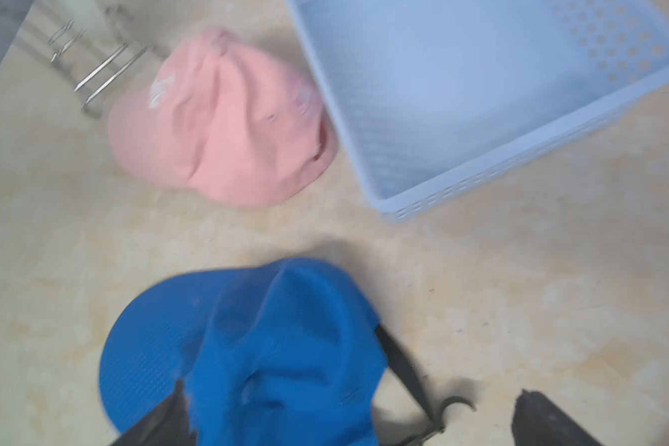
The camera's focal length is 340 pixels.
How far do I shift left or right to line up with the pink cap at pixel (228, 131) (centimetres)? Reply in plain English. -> Roughly 11.9cm to the left for the pink cap at pixel (228, 131).
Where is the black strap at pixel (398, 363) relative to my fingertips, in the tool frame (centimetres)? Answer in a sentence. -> In the end effector's own frame, reaching the black strap at pixel (398, 363) takes a move of 3.4cm to the right, 15.2cm down and 13.9cm forward.
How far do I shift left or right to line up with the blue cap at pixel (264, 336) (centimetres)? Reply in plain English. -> Roughly 6.4cm to the left for the blue cap at pixel (264, 336).
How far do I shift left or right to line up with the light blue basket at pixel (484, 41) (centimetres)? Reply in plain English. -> Roughly 13.2cm to the right for the light blue basket at pixel (484, 41).
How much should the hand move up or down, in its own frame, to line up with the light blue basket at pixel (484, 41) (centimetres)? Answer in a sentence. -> The TCP, moving up or down in the tool frame to center on the light blue basket at pixel (484, 41), needs to go 7.4cm up.
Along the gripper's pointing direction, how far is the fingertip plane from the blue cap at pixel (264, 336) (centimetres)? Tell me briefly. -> 10.6cm forward.
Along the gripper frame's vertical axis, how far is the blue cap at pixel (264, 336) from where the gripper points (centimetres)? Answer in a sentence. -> For the arm to point straight at the blue cap at pixel (264, 336), its up/down shift in the end effector's frame is 8.8cm down.
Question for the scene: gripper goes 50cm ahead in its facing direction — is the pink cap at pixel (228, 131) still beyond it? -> No.
